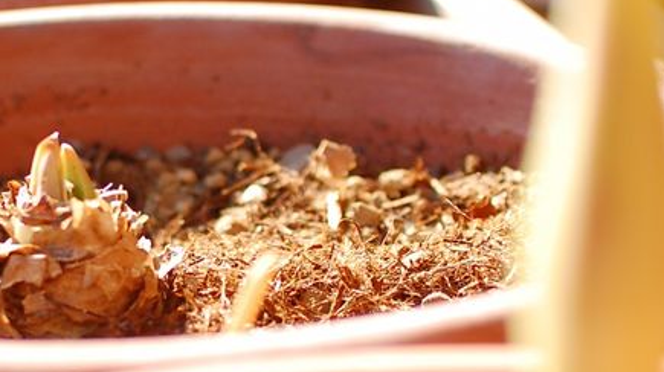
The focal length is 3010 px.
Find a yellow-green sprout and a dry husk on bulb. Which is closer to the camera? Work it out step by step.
Yellow-green sprout: pixel (588, 330), depth ≈ 45.5 cm
Dry husk on bulb: pixel (66, 256), depth ≈ 68.6 cm
Compare the depths: 45.5 < 68.6
Closer: yellow-green sprout
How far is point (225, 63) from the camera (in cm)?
79.5
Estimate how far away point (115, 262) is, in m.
0.688
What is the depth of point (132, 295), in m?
0.695
